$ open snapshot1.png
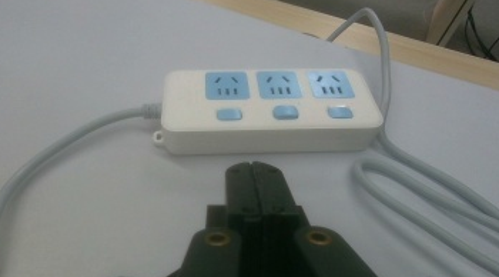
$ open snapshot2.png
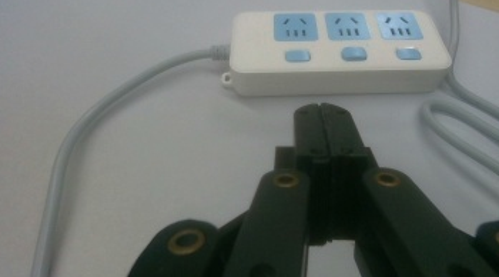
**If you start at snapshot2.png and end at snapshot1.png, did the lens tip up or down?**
Up

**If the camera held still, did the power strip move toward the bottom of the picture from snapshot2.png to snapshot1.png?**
Yes

